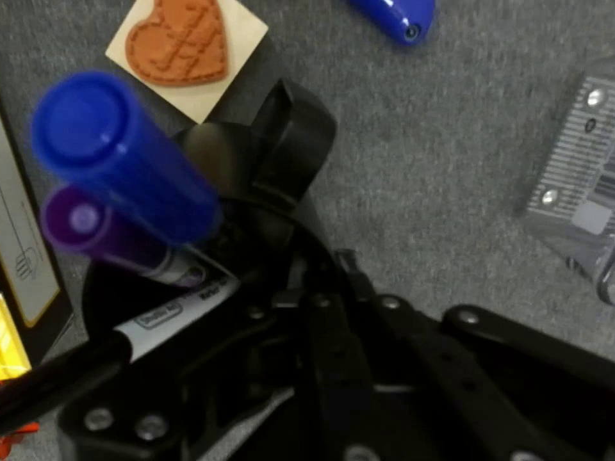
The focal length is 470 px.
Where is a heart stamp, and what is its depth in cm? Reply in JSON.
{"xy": [177, 42], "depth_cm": 20.4}
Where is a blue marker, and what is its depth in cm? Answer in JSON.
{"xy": [399, 21], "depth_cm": 20.4}
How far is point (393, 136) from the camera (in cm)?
23.5
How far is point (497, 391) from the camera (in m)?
0.088
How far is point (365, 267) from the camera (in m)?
0.259
